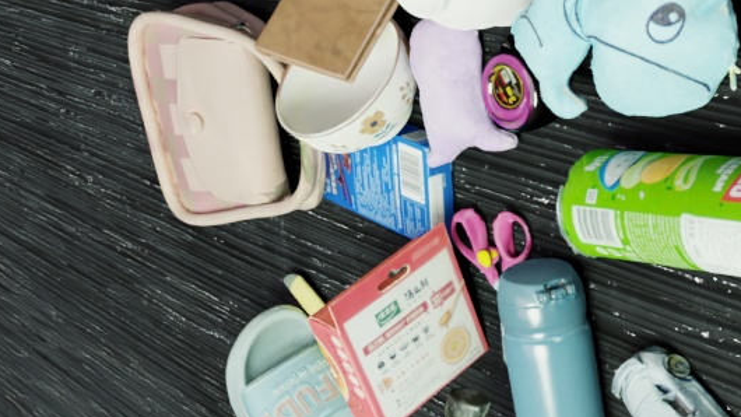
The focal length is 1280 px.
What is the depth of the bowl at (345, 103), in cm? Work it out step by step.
Opposite edges: (281, 126), (411, 70)
True size ≈ 10.6 cm
Size in the image = √((411 − 281)² + (126 − 70)²) = 142 px
Distance from the camera = focal length × true size ÷ size in the image = 1280 × 10.6 ÷ 142 = 95.5 cm
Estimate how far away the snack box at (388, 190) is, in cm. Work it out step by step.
Opposite edges: (325, 183), (453, 183)
True size ≈ 10.2 cm
Size in the image = 453 − 325 = 128 px
Distance from the camera = focal length × true size ÷ size in the image = 1280 × 10.2 ÷ 128 = 102.0 cm
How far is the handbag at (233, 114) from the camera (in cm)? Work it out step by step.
Opposite edges: (199, 3), (253, 219)
True size ≈ 18.9 cm
Size in the image = √((253 − 199)² + (219 − 3)²) = 223 px
Distance from the camera = focal length × true size ÷ size in the image = 1280 × 18.9 ÷ 223 = 108.5 cm
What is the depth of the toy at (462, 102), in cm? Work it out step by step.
Opposite edges: (420, 20), (452, 161)
True size ≈ 10.2 cm
Size in the image = √((452 − 420)² + (161 − 20)²) = 145 px
Distance from the camera = focal length × true size ÷ size in the image = 1280 × 10.2 ÷ 145 = 90.0 cm
